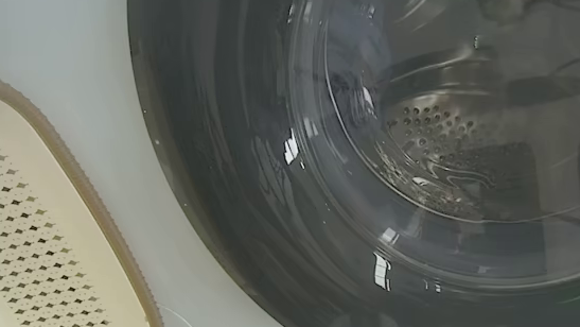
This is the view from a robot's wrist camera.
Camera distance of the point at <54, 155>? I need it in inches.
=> About 16.6 inches
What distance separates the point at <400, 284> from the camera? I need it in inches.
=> About 14.9 inches
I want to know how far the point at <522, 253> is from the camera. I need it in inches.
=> About 13.9 inches
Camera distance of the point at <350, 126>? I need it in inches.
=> About 14.8 inches
